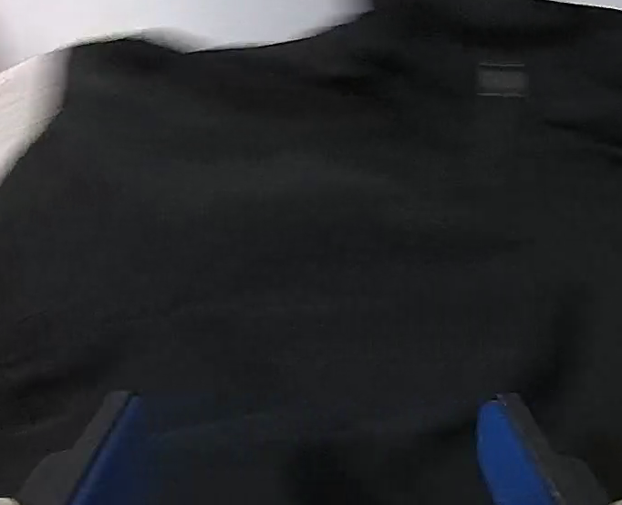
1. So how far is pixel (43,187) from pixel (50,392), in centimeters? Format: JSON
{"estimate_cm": 12}
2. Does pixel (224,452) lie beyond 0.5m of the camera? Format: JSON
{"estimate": false}
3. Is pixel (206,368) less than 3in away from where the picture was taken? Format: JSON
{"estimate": false}
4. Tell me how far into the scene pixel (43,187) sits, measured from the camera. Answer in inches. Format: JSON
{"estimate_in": 11}
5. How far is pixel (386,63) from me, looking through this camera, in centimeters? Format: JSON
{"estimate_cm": 32}
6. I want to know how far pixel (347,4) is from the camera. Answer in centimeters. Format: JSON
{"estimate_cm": 35}
